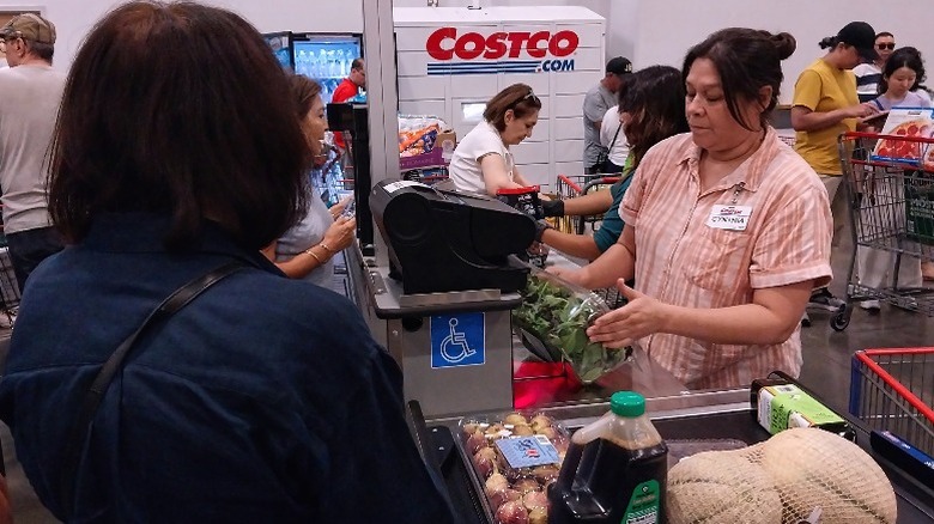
1. Looking at the plastic bag at (566, 324), how wide is it?
0.19 m
2. If I'm looking through this camera, how far away is the plastic bag at (566, 324)?
3.17 m
